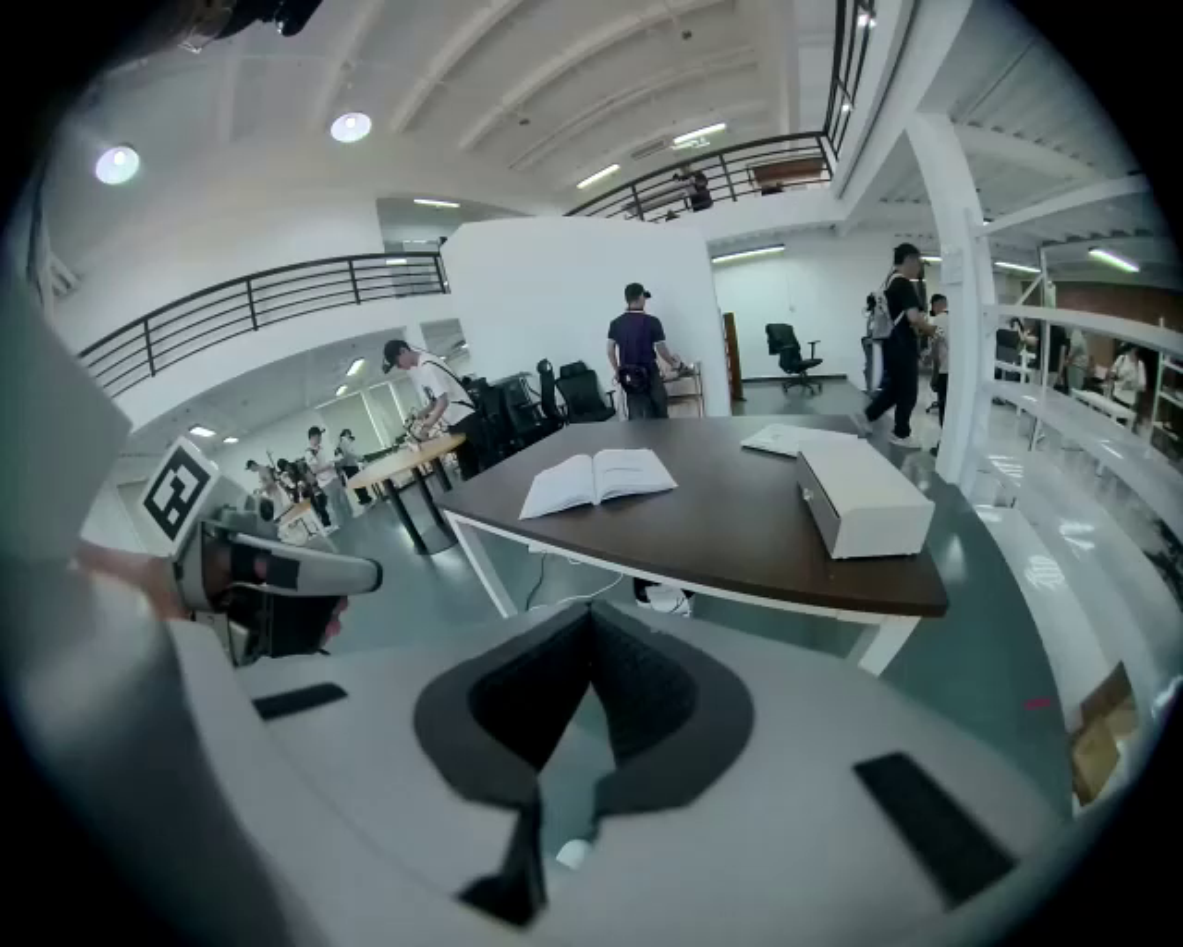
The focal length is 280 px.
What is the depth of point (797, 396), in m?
3.66
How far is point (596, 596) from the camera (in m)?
1.34
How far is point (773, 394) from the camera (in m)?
3.94
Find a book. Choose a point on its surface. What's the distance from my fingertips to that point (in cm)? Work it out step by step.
Where the fingertips would meet: pixel (573, 600), depth ≈ 10.7 cm
Book: pixel (581, 481), depth ≈ 70.5 cm
Forward = object depth - fingertip depth = 70.5 - 10.7 = 59.8 cm
Right of the fingertips ≈ -1.8 cm
Down from the fingertips ≈ -1.9 cm
Total distance = sqrt(forward^2 + right^2 + down^2) = sqrt(59.8^2 + (-1.8)^2 + (-1.9)^2) = 59.9 cm
